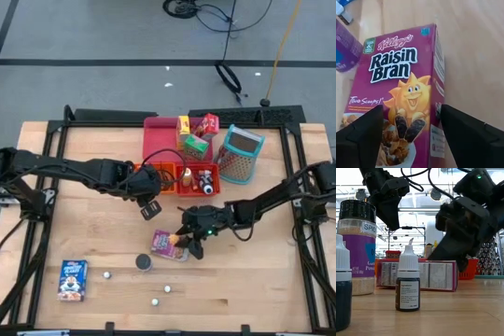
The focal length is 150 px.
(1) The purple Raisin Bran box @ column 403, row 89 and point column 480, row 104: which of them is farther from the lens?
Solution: My answer is point column 480, row 104.
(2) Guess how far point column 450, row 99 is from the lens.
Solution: Its depth is about 0.137 m.
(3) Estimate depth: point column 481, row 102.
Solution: Looks like 0.128 m.
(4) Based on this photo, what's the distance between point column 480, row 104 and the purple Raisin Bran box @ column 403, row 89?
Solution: 0.065 m or so.
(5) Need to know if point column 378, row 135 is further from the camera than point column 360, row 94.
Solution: No
